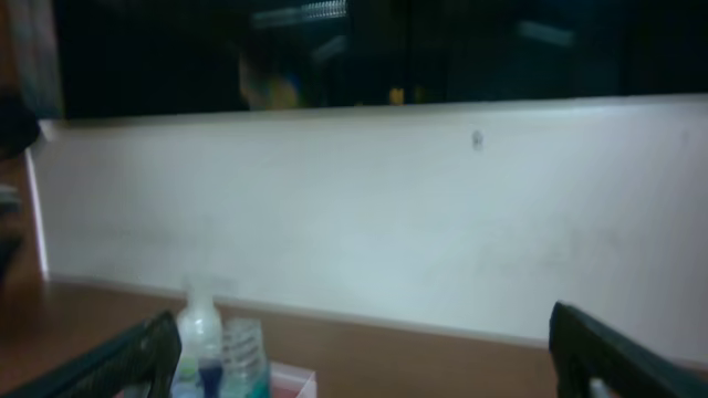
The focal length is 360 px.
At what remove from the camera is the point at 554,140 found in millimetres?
551

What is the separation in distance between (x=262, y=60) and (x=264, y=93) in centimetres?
6.3

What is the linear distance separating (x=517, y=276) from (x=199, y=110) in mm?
691

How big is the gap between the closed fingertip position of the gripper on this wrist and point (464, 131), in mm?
547

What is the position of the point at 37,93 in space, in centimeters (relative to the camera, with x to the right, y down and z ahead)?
(-76.4, -25.5, 86.4)

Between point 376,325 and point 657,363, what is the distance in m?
0.618

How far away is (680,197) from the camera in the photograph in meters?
0.514

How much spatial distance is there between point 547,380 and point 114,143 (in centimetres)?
95.3

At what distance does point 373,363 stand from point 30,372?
1.639 ft

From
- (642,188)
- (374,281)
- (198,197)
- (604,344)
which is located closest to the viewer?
(604,344)

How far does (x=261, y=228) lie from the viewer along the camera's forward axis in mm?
726

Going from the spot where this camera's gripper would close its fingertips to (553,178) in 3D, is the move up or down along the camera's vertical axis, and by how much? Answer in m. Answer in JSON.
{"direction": "up", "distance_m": 0.066}

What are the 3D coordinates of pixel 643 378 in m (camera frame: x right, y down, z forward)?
(0.052, 0.032, 0.064)

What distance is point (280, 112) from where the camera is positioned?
691mm

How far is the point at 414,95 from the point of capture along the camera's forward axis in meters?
0.620

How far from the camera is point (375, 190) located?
0.646 metres

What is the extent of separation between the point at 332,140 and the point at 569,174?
0.392 m

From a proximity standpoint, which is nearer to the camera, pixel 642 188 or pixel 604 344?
pixel 604 344

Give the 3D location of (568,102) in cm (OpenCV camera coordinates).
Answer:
(33.4, -14.8, 54.8)

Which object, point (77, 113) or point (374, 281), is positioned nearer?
point (374, 281)

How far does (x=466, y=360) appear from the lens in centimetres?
53.8

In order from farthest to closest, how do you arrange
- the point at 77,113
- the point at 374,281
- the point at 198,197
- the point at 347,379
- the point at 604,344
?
the point at 77,113 → the point at 198,197 → the point at 374,281 → the point at 347,379 → the point at 604,344

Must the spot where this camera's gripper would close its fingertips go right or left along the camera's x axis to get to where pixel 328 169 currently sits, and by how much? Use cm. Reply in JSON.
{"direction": "left", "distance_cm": 4.2}

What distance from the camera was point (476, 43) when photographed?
0.581 m

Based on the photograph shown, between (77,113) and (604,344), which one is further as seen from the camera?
(77,113)

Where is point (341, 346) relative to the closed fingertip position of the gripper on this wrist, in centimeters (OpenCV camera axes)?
(-1.6, 20.6, 48.7)

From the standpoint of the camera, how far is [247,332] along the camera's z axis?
27.6 centimetres
